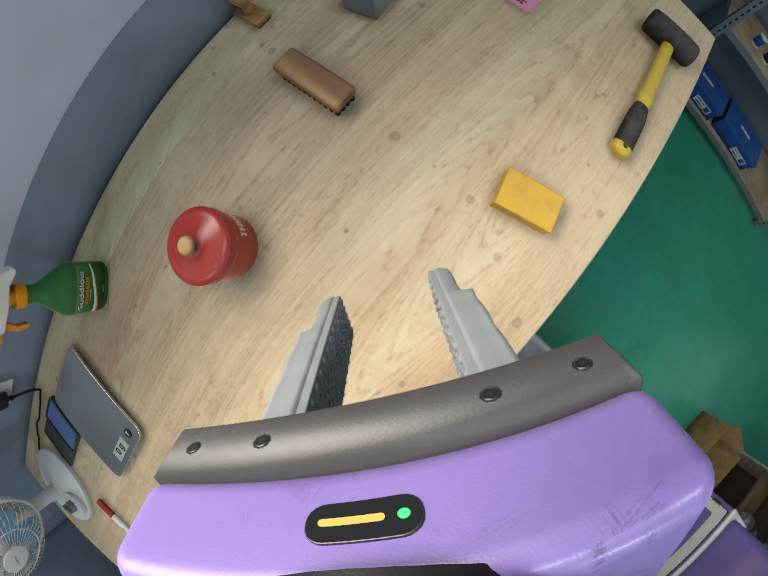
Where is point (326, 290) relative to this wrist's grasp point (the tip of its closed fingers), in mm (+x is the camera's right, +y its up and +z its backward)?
(-74, 5, -245)

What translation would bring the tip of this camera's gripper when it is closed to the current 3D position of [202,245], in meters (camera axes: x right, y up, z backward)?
(-0.198, 0.054, -0.154)

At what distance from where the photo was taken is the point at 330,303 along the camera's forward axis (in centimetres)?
17.4

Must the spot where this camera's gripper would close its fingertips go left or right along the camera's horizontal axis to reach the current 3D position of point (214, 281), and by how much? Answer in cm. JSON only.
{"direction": "left", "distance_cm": 19.0}

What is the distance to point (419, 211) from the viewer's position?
416mm

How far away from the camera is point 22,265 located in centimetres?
34.1

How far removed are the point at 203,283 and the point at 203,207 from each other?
0.276 ft

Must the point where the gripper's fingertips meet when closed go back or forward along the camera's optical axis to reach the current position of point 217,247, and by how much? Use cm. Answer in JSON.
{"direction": "forward", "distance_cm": 15.6}

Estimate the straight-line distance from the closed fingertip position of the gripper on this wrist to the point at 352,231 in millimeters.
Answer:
252

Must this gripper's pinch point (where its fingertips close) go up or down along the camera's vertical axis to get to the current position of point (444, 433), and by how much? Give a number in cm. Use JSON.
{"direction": "down", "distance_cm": 1.8}

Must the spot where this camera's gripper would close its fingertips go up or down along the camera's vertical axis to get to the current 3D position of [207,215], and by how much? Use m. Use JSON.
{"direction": "up", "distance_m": 0.087}

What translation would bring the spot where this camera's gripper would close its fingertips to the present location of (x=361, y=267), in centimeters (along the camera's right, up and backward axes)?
(-3.0, 3.3, -24.0)

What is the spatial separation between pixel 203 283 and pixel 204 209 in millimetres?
81

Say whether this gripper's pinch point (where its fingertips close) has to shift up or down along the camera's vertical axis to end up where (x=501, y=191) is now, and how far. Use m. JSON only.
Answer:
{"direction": "up", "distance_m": 0.121}

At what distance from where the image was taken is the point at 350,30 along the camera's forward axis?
0.396 meters

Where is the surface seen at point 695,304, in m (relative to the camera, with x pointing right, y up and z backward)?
(1.562, -0.083, -1.262)

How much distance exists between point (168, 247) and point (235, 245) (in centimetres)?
8.5

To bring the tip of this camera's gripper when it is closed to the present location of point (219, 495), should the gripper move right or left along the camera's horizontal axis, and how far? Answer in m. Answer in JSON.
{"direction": "left", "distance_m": 0.035}

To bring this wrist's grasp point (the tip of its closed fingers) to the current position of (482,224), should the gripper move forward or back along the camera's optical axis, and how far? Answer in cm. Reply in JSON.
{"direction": "forward", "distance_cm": 22.8}

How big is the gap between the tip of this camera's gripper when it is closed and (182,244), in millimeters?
259
